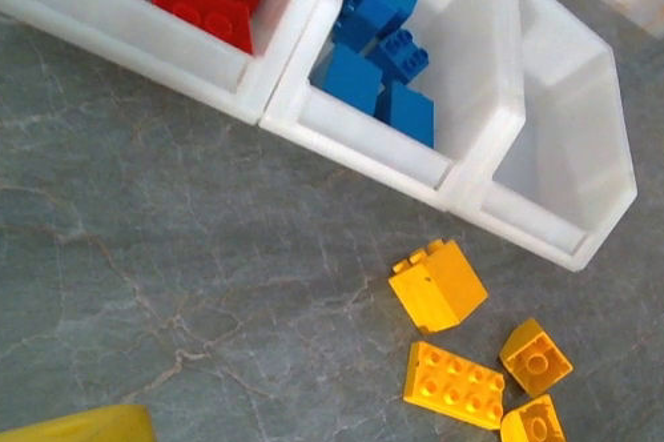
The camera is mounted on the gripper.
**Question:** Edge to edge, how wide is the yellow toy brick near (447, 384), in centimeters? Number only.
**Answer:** 3.3

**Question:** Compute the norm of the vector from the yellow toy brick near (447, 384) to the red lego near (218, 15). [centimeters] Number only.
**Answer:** 22.8

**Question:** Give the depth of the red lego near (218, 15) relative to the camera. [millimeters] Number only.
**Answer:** 265

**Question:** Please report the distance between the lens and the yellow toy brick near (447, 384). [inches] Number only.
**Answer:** 11.3

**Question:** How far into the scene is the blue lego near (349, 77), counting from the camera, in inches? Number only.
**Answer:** 11.4

